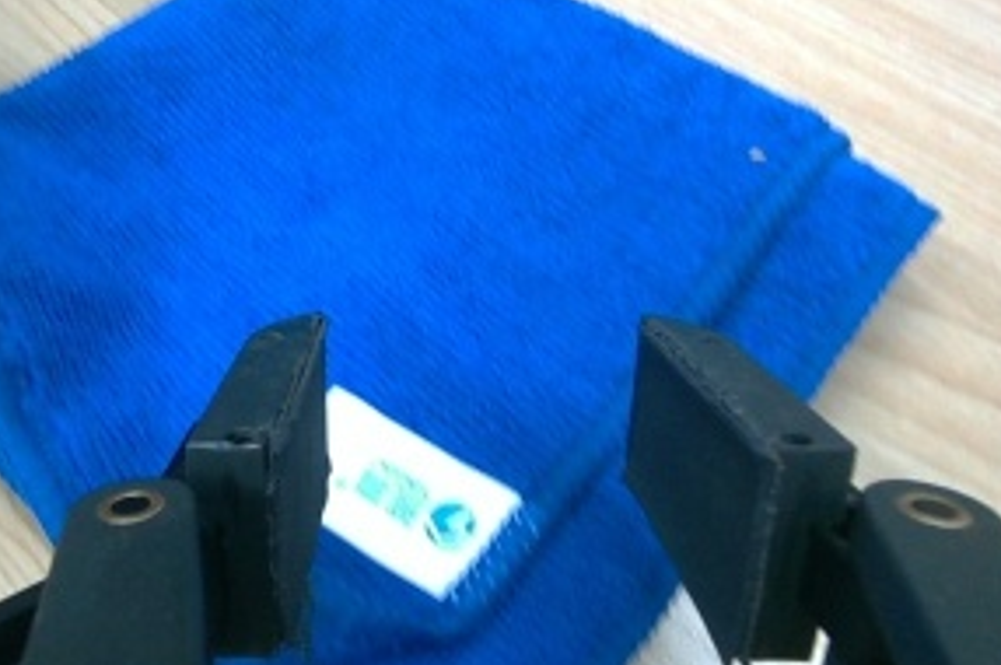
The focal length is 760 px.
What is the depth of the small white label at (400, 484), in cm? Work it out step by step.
Real span ~ 2.0 cm
Edges: (361, 552), (427, 441)
Apparent span = sqrt((427 - 361)**2 + (552 - 441)**2) = 129 px
Depth = focal length * real span / apparent span = 760 * 2.0 / 129 = 11.8 cm
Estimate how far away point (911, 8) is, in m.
0.18
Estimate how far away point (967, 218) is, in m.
0.15
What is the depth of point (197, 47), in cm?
16.6
